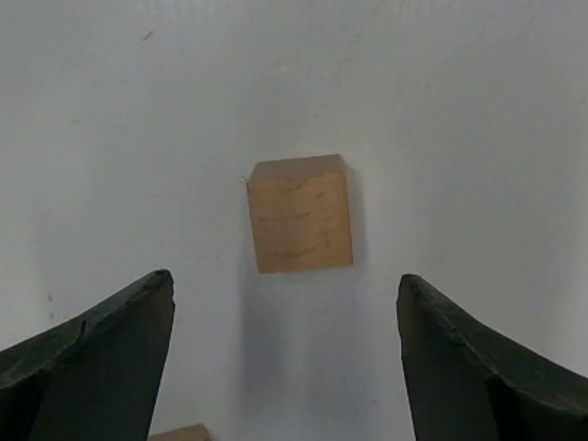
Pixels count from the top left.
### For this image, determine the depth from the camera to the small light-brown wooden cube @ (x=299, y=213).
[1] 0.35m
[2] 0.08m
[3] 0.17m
3

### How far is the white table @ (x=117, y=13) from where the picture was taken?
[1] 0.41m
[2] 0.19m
2

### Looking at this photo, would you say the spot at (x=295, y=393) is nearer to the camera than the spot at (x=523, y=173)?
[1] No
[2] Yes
1

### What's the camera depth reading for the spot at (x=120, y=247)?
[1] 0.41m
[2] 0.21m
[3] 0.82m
2

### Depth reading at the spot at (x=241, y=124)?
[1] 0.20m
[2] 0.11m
1

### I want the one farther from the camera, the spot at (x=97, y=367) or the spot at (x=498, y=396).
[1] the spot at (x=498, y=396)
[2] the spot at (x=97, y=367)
2

